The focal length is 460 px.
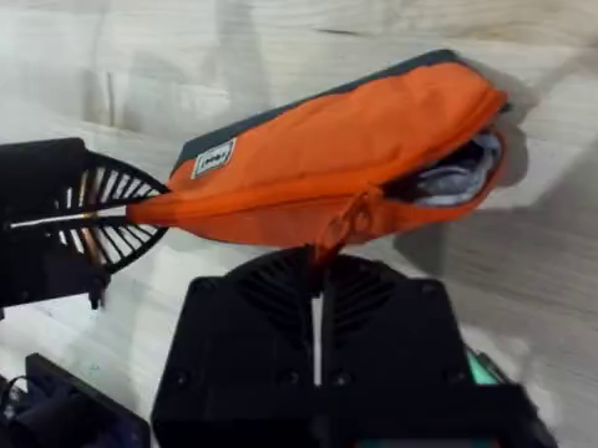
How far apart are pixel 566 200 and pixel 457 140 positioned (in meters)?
0.088

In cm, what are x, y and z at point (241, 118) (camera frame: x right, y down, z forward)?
(-4.2, -7.6, 33.1)

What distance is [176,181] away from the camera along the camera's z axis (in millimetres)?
312

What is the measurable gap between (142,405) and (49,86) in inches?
12.80

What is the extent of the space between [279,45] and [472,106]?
0.157m

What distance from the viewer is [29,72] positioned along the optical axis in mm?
447

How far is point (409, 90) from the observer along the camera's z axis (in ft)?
0.698

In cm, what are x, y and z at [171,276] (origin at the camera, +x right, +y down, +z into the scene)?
(-11.2, 4.7, 40.7)

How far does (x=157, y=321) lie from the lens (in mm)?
429

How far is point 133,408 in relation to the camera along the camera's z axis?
478 millimetres

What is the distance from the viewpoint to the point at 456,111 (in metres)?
0.192

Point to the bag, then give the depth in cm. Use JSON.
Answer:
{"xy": [320, 142], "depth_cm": 21.7}

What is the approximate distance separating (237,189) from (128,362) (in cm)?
31.5

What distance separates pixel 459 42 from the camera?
0.246 meters

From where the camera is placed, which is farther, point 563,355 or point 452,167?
point 563,355

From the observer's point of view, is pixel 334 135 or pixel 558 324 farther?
pixel 558 324

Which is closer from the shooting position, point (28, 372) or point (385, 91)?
point (385, 91)

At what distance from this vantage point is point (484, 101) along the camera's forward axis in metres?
0.192
